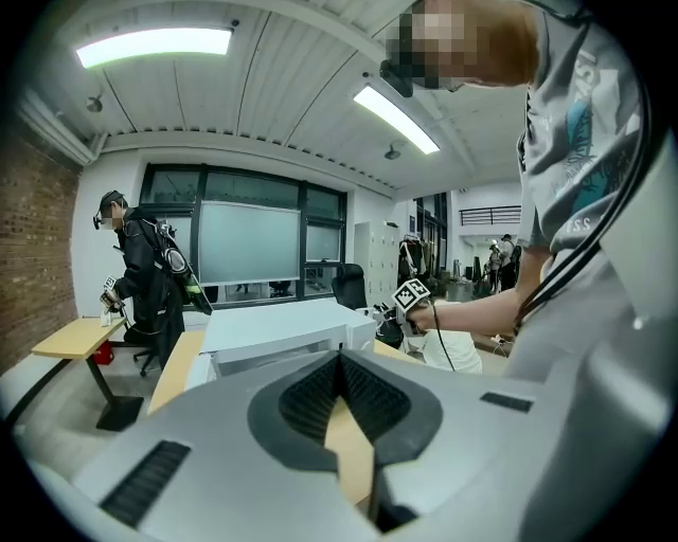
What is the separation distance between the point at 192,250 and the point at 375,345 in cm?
262.5

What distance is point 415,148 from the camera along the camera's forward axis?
6.527 ft

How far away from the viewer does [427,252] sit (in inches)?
158.65

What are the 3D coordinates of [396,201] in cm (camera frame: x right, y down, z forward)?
(141.0, -172.0, 363.8)

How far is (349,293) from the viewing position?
1609 millimetres

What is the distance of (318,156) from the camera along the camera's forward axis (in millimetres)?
2371

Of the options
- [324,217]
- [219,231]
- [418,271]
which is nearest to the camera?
[219,231]

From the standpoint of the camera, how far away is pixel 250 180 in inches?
89.16

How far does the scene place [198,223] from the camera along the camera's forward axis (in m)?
1.833

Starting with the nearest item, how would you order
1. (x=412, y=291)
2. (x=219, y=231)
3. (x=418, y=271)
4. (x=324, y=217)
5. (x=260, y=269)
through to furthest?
1. (x=412, y=291)
2. (x=219, y=231)
3. (x=260, y=269)
4. (x=324, y=217)
5. (x=418, y=271)

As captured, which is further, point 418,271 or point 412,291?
point 418,271

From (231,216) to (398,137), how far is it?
2752mm

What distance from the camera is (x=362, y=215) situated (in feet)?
10.578

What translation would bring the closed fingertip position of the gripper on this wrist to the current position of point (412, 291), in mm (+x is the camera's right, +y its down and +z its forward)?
(195, 4, 308)

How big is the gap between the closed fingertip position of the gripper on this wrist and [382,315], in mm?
421

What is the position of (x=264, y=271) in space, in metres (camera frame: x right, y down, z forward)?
(-1.265, 0.007, 2.538)

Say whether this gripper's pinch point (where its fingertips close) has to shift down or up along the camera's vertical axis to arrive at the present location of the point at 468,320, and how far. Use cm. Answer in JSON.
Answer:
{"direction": "down", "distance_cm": 7.1}

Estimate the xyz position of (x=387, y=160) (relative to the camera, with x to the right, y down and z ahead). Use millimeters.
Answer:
(839, -1958, 2425)

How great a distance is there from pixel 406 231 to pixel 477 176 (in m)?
2.217

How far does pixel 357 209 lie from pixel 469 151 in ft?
7.380

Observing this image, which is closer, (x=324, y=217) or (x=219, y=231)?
(x=219, y=231)

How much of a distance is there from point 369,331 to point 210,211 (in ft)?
8.997

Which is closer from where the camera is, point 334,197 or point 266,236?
point 266,236

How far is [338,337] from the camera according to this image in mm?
429

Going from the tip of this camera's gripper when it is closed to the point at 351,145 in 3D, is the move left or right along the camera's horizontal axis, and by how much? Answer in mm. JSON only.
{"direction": "right", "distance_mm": 170}

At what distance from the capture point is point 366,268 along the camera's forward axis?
2.888 metres

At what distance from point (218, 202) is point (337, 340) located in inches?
106.99
